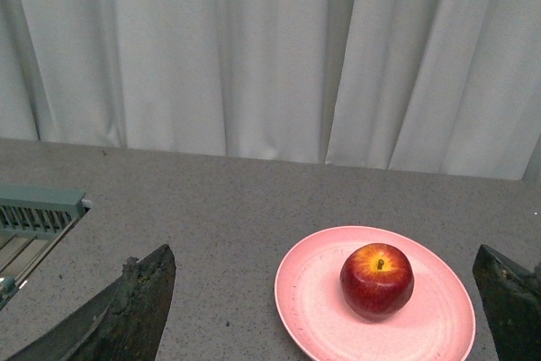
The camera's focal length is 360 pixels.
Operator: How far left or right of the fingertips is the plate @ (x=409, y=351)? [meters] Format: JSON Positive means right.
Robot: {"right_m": 0.120}
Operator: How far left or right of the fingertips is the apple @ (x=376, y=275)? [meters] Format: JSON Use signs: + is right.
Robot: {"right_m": 0.084}
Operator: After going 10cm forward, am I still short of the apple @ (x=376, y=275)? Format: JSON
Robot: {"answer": true}
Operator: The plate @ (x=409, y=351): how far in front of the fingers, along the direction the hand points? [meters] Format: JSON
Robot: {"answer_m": 0.166}
